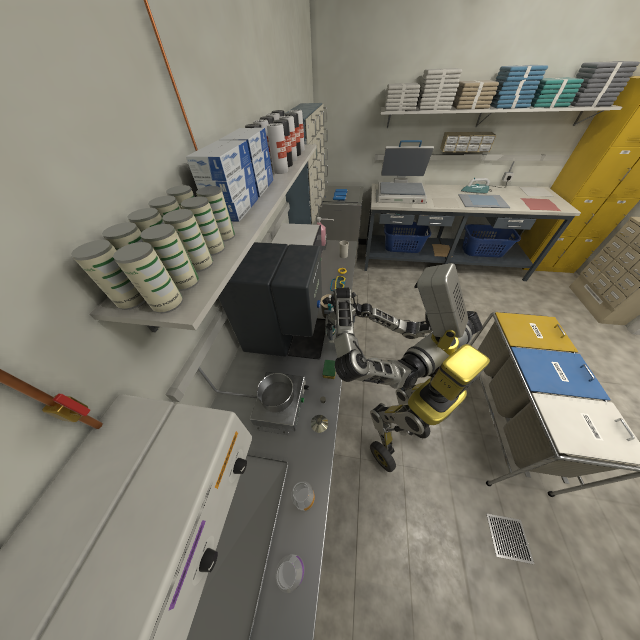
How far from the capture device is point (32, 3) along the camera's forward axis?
0.45 metres

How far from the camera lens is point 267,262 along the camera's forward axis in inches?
42.39

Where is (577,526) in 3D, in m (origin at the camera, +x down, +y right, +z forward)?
(1.269, 1.582, 1.488)

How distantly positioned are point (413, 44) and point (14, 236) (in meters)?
3.32

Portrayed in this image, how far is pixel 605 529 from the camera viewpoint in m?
1.48

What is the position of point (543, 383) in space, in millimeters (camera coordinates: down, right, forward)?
(360, 1265, 1371)

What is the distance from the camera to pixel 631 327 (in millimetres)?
2461

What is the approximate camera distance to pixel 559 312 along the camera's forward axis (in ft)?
8.82

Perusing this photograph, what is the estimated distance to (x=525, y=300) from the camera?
9.298 ft

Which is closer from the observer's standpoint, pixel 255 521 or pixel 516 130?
pixel 255 521

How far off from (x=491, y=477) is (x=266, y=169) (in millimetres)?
2353

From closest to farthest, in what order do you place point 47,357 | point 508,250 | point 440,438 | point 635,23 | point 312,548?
1. point 47,357
2. point 312,548
3. point 440,438
4. point 635,23
5. point 508,250

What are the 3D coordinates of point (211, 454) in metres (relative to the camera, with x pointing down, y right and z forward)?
(0.319, -0.257, 0.574)

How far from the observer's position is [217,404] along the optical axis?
3.874 feet

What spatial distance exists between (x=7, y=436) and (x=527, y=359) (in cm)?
213.2

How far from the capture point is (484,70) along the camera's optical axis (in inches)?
90.35

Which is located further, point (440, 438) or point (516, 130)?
point (516, 130)

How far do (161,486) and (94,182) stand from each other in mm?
727

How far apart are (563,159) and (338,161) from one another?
2.47m

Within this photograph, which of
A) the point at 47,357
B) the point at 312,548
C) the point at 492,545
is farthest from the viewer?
the point at 492,545

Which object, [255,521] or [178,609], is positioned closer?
[178,609]

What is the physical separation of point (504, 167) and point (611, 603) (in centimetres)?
365.5

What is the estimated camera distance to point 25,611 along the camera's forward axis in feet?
1.37
